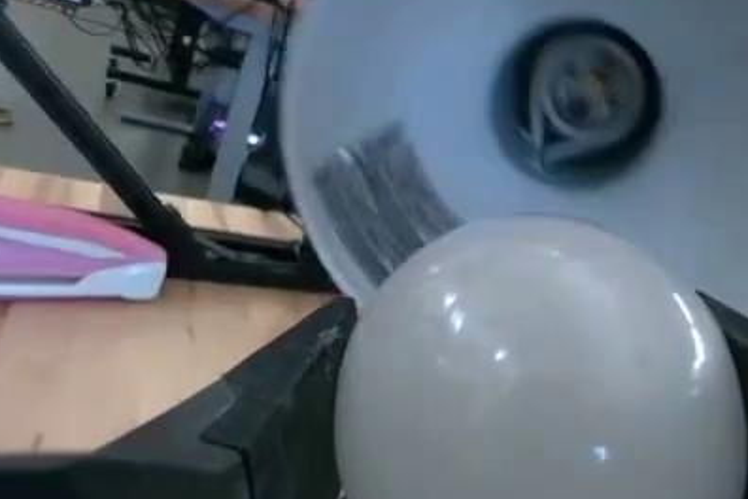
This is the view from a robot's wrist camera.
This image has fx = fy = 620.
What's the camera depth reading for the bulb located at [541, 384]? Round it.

roughly 8 cm

